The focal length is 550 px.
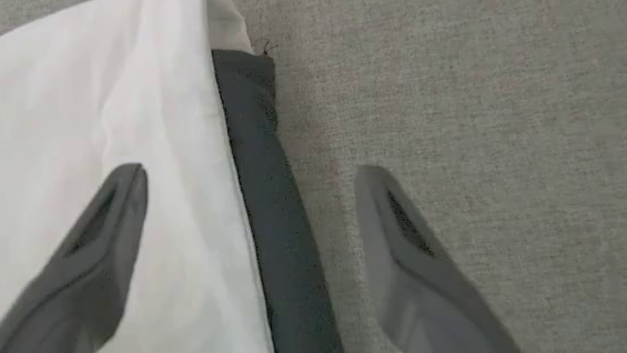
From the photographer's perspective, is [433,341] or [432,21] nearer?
[433,341]

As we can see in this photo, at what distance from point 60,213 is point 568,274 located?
6.38 inches

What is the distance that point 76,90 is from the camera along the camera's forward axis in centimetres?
19.3

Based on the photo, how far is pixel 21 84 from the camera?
7.83 inches

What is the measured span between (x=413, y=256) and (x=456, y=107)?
0.364 ft

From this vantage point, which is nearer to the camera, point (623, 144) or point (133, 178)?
point (133, 178)

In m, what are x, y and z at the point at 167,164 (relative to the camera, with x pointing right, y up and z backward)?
(-0.049, 0.004, -0.177)

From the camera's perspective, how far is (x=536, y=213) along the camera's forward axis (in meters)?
0.17

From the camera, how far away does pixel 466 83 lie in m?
0.19

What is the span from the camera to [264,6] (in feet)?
0.71

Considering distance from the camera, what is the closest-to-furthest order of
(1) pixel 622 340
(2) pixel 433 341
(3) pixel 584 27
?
(2) pixel 433 341 → (1) pixel 622 340 → (3) pixel 584 27

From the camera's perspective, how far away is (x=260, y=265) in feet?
0.55

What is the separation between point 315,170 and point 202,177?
1.55 inches

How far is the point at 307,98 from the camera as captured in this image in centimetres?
19.9

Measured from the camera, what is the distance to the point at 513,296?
17.0 cm

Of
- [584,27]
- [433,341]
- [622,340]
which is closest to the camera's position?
[433,341]

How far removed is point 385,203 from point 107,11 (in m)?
0.14

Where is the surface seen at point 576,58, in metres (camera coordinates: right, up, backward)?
(0.087, 0.040, -0.189)

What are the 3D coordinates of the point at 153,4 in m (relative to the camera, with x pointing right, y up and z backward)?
(-0.057, 0.061, -0.185)

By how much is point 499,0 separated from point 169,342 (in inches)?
6.42

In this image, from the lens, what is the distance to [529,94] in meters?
0.19

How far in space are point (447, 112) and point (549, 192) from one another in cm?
3.9
